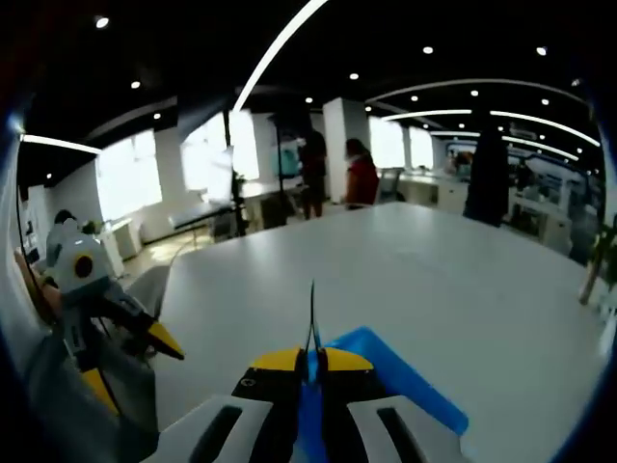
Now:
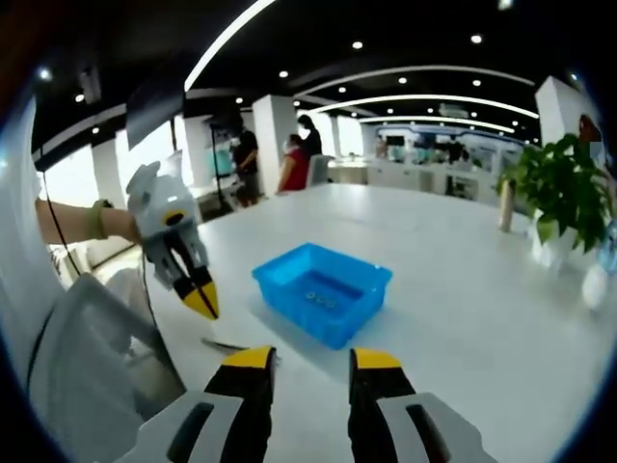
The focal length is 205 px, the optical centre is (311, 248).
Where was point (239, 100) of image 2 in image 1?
[309, 100]
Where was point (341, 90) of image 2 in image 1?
[413, 98]
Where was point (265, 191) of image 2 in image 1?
[332, 195]
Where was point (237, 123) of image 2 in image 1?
[304, 124]
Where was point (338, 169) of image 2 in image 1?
[408, 182]
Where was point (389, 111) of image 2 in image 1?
[461, 126]
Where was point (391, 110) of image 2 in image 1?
[463, 125]
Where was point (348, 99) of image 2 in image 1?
[420, 109]
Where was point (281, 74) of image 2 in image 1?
[351, 76]
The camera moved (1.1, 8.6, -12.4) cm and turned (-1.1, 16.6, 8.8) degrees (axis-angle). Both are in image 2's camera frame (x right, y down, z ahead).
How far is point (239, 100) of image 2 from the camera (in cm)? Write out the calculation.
Same point in image 1: (309, 100)
Lens distortion: too large to triangulate
Depth by eye ≈ 342.7 cm
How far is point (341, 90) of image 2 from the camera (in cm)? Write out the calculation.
Same point in image 1: (413, 98)
Lens distortion: too large to triangulate
Depth by eye ≈ 357.0 cm
